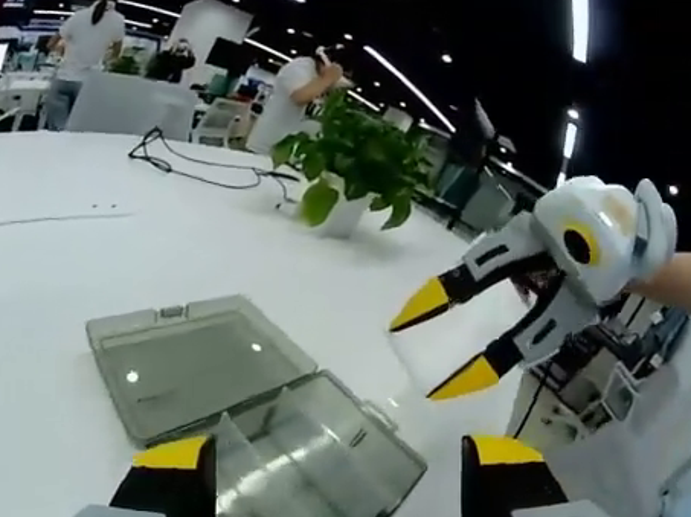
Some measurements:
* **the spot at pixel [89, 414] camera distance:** 5.8in.
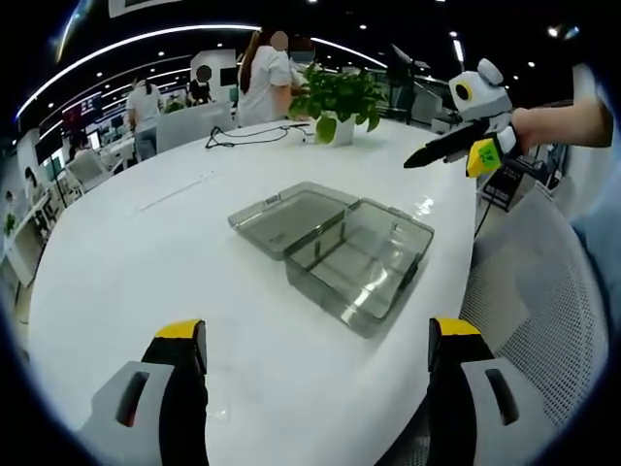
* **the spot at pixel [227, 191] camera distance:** 15.4in.
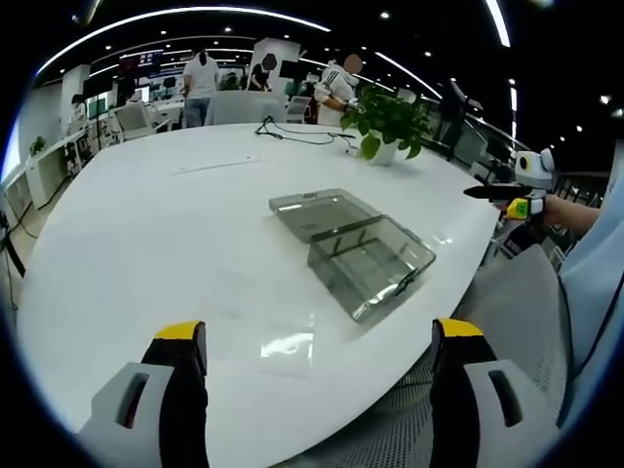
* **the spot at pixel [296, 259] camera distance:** 11.0in.
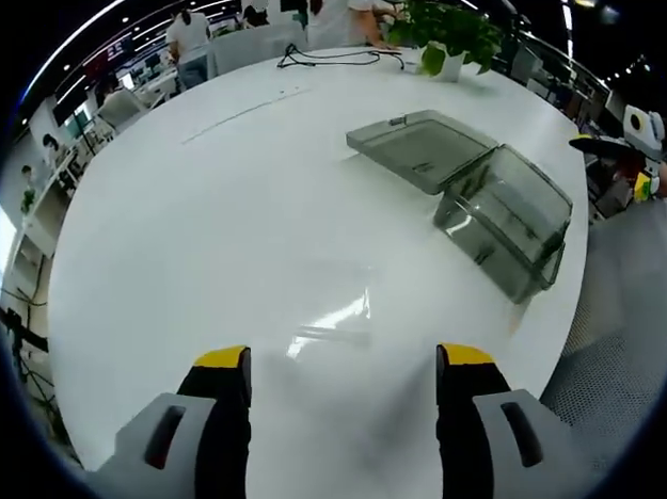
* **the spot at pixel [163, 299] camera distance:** 6.1in.
